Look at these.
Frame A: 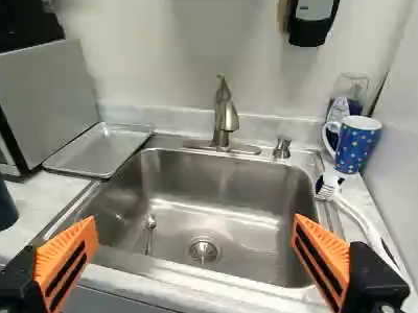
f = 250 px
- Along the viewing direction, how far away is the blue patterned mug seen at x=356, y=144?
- Maybe 65.5 cm.
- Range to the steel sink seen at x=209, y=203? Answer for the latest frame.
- Depth: 84.0 cm.
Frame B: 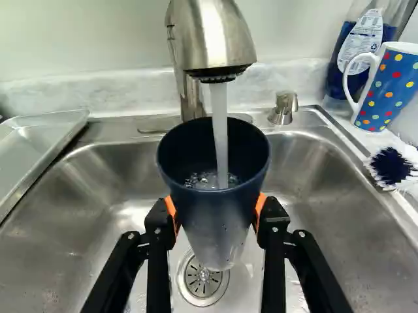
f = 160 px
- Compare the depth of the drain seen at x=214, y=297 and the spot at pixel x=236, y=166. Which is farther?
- The drain seen at x=214, y=297 is further.
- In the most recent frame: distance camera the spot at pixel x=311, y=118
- 35.4 cm or so.
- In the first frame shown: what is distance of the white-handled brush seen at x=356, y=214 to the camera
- 55.8 cm, roughly.
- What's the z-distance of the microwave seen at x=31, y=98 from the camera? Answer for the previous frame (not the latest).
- That's 63.7 cm.
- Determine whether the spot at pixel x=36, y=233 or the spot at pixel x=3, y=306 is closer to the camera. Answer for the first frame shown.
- The spot at pixel x=3, y=306 is closer to the camera.
